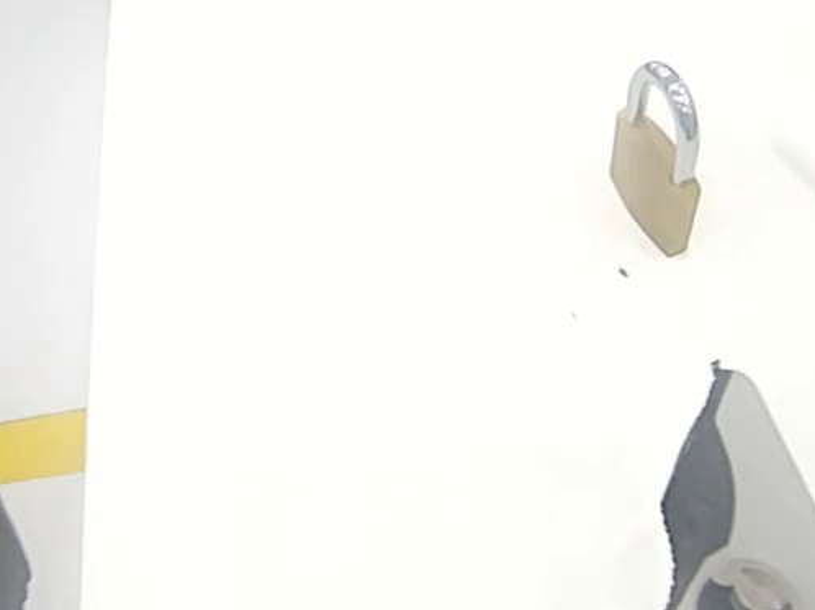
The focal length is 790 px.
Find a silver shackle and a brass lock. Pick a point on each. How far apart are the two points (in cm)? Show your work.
Silver shackle: at (652, 72), depth ≈ 24.9 cm
Brass lock: at (652, 169), depth ≈ 26.7 cm
Difference across the image ≈ 2.8 cm
Depth difference = 26.7 - 24.9 = 1.8 cm
Straight-line distance = √(difference across the image² + depth difference²) = √(2.8² + 1.8²) = 3.3 cm
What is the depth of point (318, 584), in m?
0.242
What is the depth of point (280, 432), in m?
0.272
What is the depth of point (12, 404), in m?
1.292
